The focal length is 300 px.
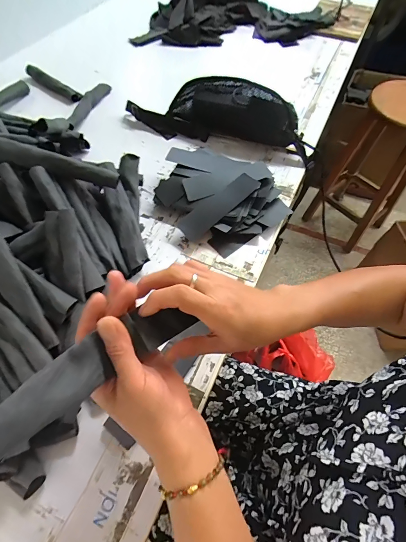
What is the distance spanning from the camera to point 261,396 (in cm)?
51.1

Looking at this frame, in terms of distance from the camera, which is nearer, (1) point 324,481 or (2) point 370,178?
(1) point 324,481

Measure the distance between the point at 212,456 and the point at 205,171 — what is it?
16.75 inches

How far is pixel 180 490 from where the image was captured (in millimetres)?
248

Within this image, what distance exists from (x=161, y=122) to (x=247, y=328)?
549mm

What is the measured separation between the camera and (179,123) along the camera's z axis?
2.129 ft

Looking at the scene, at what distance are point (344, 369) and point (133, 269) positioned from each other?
0.990 meters

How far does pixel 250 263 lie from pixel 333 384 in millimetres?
257

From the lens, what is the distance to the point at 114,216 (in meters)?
0.461

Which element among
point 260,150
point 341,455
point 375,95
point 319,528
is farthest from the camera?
point 375,95

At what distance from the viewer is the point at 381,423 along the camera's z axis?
26.1cm

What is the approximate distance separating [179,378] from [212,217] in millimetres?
294

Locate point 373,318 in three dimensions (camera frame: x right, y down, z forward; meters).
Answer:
(0.214, 0.060, 0.377)

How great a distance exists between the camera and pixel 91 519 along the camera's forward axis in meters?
0.304

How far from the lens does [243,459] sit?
1.678 ft

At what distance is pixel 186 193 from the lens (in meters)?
0.509

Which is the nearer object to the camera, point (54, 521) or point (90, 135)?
point (54, 521)

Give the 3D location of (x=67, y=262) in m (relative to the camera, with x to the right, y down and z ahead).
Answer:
(-0.169, -0.010, 0.373)

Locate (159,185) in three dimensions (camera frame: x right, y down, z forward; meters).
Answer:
(-0.075, -0.147, 0.517)

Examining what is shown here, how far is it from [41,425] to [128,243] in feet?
0.905

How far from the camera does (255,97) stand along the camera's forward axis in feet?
1.952

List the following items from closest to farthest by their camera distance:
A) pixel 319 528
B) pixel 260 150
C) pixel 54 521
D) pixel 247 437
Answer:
pixel 319 528
pixel 54 521
pixel 247 437
pixel 260 150

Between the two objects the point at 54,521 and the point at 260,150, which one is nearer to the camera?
the point at 54,521
